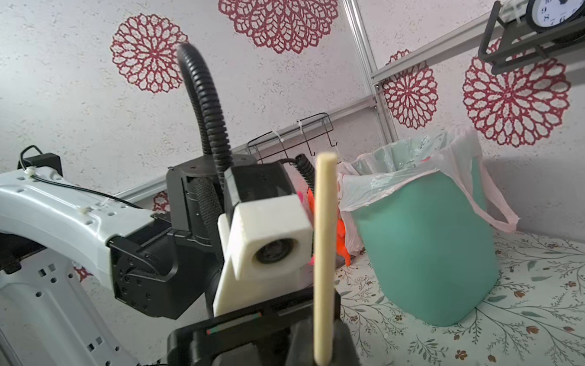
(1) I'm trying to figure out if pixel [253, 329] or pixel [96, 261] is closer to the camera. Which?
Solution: Pixel [253, 329]
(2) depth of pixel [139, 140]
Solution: 71.6 centimetres
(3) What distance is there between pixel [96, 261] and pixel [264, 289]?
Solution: 19.8 centimetres
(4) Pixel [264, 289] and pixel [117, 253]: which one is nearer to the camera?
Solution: Pixel [264, 289]
